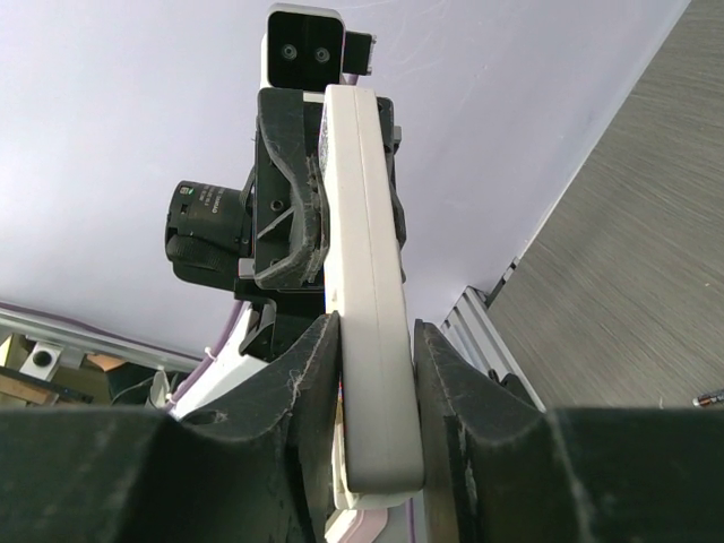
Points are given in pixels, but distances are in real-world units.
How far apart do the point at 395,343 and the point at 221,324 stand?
72.0 centimetres

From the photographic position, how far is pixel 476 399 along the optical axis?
0.274 feet

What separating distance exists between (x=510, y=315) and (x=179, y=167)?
507 millimetres

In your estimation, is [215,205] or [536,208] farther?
[536,208]

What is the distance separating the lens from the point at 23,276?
728 millimetres

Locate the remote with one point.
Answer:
[363,249]

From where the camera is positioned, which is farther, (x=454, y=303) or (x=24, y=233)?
(x=454, y=303)

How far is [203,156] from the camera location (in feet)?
2.221

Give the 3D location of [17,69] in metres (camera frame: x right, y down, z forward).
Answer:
(-0.413, -0.242, 0.605)

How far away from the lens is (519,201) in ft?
2.503

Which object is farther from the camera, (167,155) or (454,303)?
(454,303)

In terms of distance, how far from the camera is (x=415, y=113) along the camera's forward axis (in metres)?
0.682

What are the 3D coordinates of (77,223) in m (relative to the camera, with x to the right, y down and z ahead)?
(-0.397, -0.067, 0.702)

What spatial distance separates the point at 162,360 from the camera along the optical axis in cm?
78.0

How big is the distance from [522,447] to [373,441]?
0.079 m

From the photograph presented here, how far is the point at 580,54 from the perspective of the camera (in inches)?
26.22

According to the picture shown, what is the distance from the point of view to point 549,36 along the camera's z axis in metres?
0.650

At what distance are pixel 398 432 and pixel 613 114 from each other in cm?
66.0
